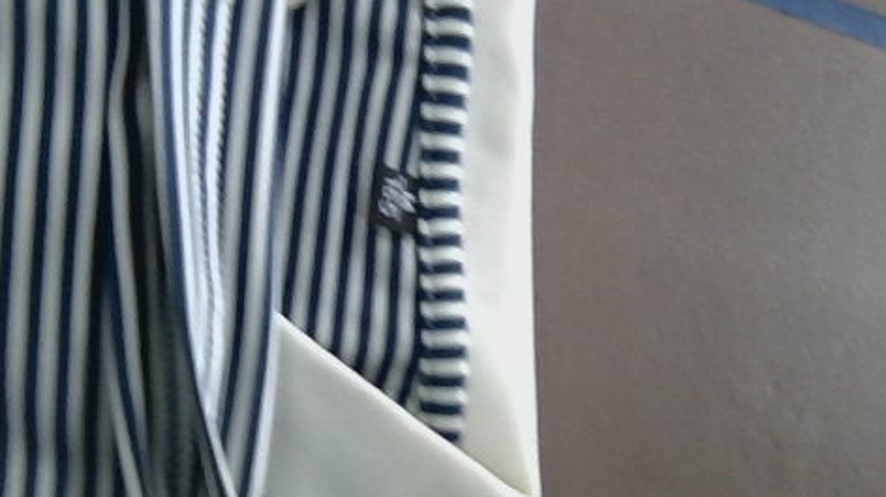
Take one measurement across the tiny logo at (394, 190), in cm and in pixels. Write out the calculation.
Real size ~ 1.3 cm
Opposite edges: (393, 229), (396, 170)
Size in pixels = sqrt((396 - 393)**2 + (229 - 170)**2) = 59 px
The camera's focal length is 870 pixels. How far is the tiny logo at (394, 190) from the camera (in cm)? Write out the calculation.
Distance = focal length * real size / size in pixels = 870 * 1.3 / 59 = 19.2 cm
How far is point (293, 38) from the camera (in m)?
0.199
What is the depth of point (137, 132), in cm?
18.1
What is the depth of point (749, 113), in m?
0.246
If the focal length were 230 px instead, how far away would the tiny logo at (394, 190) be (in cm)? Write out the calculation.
Distance = focal length * real size / size in pixels = 230 * 1.3 / 59 = 5.1 cm
